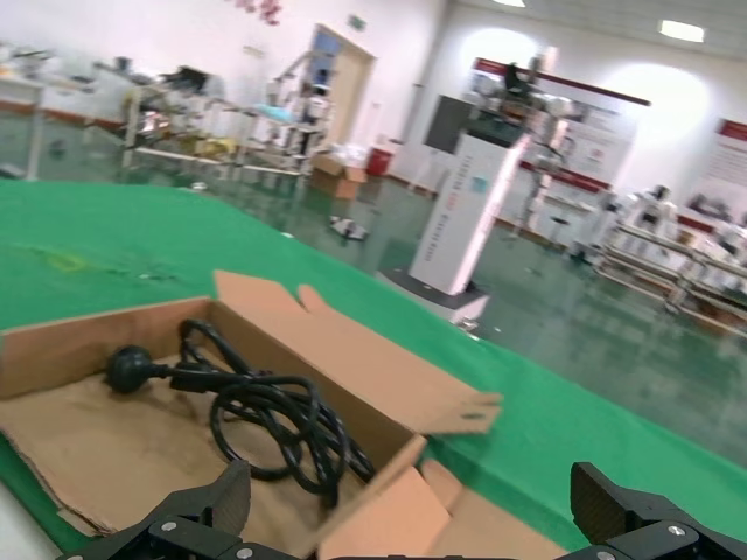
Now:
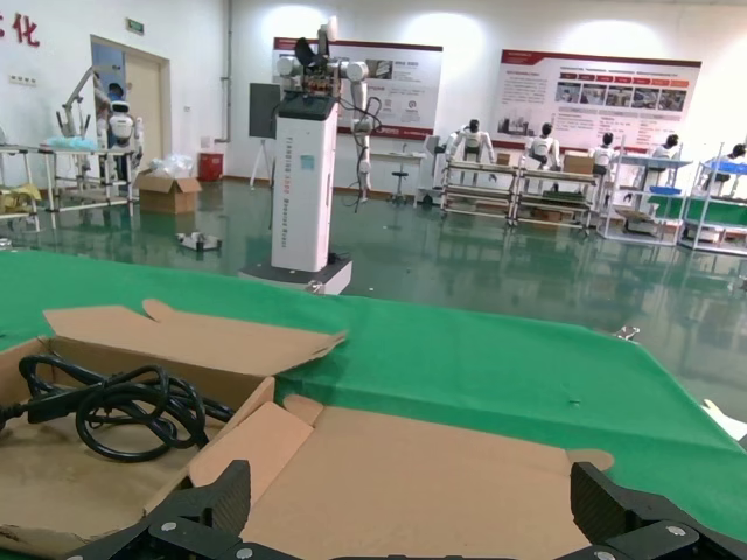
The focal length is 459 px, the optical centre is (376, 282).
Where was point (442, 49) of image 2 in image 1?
[650, 104]
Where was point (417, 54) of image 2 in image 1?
[619, 103]
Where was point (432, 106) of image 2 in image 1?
[618, 161]
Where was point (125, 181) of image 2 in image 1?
[303, 156]
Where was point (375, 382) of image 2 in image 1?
[524, 475]
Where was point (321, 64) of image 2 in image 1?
[523, 92]
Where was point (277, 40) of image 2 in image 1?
[479, 60]
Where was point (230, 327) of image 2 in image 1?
[375, 343]
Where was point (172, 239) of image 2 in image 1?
[324, 219]
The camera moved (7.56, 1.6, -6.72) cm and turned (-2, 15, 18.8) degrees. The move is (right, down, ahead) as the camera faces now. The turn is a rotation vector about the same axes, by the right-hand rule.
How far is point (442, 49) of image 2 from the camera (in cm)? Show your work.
Same point in image 1: (650, 104)
Lens distortion: small
With the camera's turn undone = (650, 104) rotated by (2, -15, -18.8) degrees = (445, 49)
Shift in x = 445 − 442 = 3 px, too small to triangulate
Depth ≈ 618.6 cm
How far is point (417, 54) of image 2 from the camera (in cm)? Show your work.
Same point in image 1: (619, 103)
Lens distortion: small
With the camera's turn undone = (619, 103) rotated by (2, -15, -18.8) degrees = (420, 53)
Shift in x = 420 − 417 = 3 px, too small to triangulate
Depth ≈ 622.4 cm
